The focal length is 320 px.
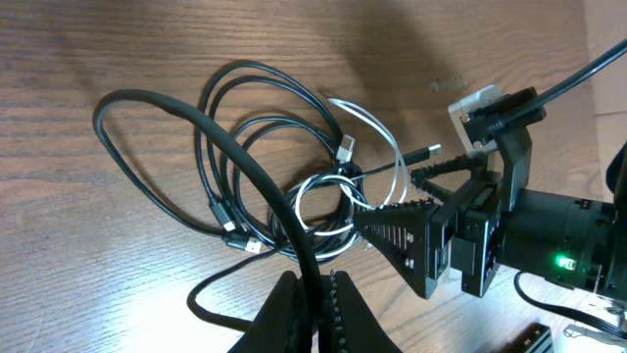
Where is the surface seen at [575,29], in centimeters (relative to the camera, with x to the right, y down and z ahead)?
(55.0, -31.2, 66.7)

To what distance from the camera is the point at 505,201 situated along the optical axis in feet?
0.677

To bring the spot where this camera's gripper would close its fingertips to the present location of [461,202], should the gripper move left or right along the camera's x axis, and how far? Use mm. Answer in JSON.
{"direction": "right", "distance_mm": 97}

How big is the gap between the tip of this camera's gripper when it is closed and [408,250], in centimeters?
14.2

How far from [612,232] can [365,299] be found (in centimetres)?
24.3

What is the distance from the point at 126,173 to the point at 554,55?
2.467ft

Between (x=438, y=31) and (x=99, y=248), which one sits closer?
(x=99, y=248)

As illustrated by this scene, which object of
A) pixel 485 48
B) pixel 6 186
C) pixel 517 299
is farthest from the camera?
pixel 517 299

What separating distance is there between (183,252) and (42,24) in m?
0.190

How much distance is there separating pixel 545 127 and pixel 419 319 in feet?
1.451

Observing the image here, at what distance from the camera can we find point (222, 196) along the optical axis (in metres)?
0.276

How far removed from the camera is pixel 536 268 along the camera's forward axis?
195mm

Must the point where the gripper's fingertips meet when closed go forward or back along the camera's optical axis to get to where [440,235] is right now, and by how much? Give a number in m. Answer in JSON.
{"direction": "forward", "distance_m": 0.099}

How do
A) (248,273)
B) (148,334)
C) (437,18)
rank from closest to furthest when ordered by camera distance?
(148,334), (248,273), (437,18)

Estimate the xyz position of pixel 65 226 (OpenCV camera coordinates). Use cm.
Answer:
(-17.6, 3.5, 22.1)

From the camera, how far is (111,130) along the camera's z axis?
0.236 meters

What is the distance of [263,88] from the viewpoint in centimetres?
30.0

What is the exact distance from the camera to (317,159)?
12.98 inches

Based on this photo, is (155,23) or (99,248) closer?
(99,248)

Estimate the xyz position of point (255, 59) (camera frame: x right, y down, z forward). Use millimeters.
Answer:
(-57, -110, 296)

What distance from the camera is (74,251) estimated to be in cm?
22.4

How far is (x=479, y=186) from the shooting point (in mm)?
226

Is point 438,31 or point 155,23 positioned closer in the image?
point 155,23

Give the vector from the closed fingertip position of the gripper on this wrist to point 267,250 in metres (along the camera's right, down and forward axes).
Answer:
(-0.044, 0.035, 0.205)

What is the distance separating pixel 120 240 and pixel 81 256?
0.026 metres

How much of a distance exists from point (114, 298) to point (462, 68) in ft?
1.628

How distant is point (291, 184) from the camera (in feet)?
1.030
